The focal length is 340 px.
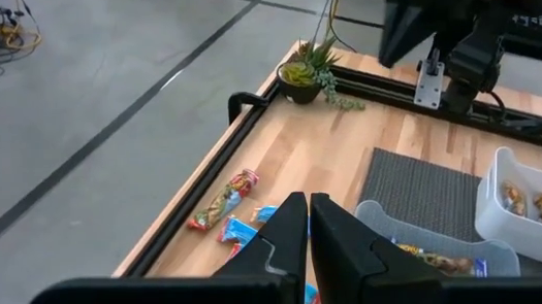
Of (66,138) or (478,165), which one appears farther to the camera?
(66,138)

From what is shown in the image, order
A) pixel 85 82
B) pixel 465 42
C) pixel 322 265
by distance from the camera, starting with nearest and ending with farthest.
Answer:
pixel 322 265 → pixel 465 42 → pixel 85 82

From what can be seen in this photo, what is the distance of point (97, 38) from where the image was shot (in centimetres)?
258.9

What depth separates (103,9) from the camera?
2923mm

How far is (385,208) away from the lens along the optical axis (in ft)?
1.744

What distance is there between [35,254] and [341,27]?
254.8 cm

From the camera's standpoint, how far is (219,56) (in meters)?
2.415

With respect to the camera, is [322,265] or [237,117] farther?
[237,117]

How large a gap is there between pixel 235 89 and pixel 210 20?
39.82 inches

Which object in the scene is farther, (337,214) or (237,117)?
(237,117)

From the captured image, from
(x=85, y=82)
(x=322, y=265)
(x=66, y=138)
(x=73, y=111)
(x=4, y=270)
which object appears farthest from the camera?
(x=85, y=82)

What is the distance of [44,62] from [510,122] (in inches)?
108.41

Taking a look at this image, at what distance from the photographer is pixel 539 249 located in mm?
454

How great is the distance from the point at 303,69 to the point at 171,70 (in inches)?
71.92

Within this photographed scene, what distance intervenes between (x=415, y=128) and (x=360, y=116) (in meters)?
0.110

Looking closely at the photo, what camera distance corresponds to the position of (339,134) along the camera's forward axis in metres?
0.650

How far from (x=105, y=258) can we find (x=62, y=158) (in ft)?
2.260

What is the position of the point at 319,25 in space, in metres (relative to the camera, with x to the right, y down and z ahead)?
(0.397, -1.036, 2.704)

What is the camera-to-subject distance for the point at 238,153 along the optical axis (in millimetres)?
615

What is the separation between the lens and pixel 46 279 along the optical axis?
1.300 metres

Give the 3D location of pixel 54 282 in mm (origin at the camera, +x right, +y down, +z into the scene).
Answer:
(-830, 502, 1290)

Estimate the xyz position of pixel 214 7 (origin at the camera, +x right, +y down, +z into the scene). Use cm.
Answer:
(-50.2, -128.3, 295.5)

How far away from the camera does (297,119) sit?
2.232ft
